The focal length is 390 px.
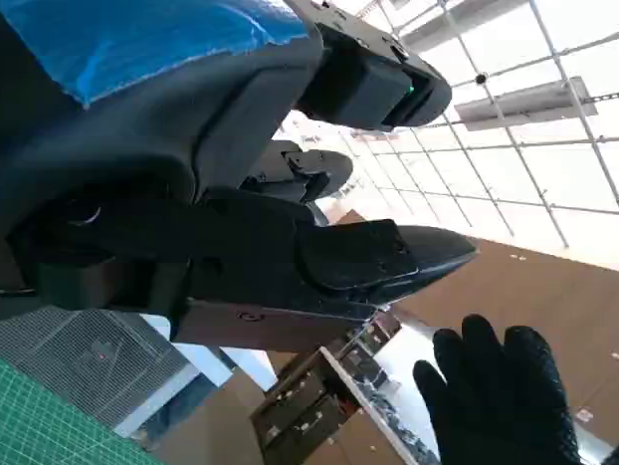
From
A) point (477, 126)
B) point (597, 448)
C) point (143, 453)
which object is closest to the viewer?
point (143, 453)

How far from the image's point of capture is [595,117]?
213.7cm

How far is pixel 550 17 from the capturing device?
198.3 cm

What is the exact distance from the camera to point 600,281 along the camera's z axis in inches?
78.02

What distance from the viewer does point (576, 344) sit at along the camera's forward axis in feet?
5.90

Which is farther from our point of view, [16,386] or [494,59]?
[494,59]

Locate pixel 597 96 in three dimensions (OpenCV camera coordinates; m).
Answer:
(1.513, -0.716, 2.048)

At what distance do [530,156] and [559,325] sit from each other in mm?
1241

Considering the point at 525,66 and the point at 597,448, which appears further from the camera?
the point at 525,66

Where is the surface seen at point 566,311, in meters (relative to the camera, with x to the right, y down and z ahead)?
(1.295, 0.396, 1.960)

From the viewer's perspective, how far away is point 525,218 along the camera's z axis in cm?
302.9

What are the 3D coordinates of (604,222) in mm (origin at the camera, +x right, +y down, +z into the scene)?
(1878, -63, 2480)

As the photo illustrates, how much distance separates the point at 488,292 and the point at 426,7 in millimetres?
1832

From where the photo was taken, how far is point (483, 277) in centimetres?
252.8

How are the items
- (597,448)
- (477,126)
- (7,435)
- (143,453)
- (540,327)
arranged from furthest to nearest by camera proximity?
(477,126), (540,327), (597,448), (143,453), (7,435)

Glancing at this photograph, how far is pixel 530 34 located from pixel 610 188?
1029 millimetres

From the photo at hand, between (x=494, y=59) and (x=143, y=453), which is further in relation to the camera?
(x=494, y=59)

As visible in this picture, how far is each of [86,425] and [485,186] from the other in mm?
3285

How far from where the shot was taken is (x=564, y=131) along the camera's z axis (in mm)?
2337

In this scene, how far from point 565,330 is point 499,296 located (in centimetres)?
46.0

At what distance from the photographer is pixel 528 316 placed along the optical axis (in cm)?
208.1

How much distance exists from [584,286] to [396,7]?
6.816 ft

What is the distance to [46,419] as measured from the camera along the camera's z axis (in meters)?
0.33
